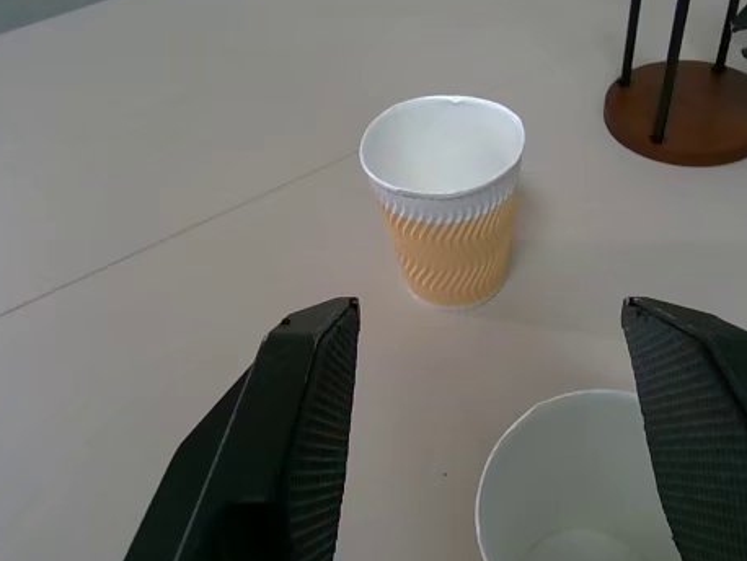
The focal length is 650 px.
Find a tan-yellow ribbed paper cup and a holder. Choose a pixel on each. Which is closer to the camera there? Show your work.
Tan-yellow ribbed paper cup: pixel (441, 159), depth ~ 31.7 cm
Holder: pixel (702, 128), depth ~ 39.0 cm
Depths: 31.7 < 39.0
Closer: tan-yellow ribbed paper cup
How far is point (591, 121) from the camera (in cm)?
42.3
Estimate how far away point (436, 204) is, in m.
0.262
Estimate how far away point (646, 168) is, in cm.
38.6
